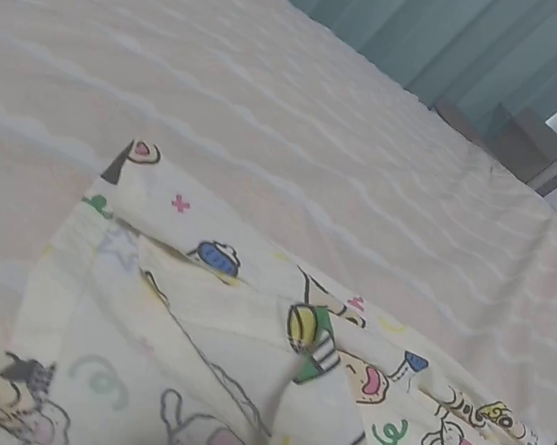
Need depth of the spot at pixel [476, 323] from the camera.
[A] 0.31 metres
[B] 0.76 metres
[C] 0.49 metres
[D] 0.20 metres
A
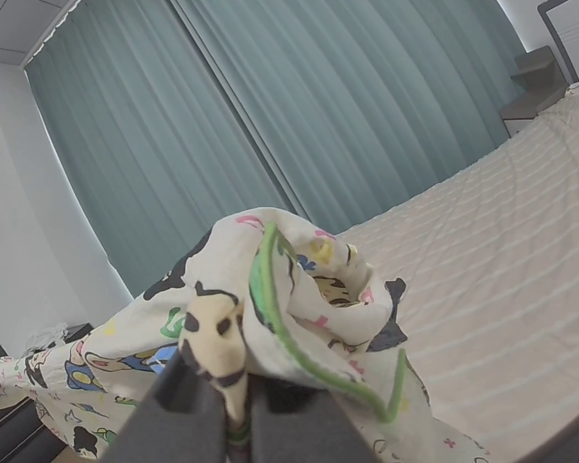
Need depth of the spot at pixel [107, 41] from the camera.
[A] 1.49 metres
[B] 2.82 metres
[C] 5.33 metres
A
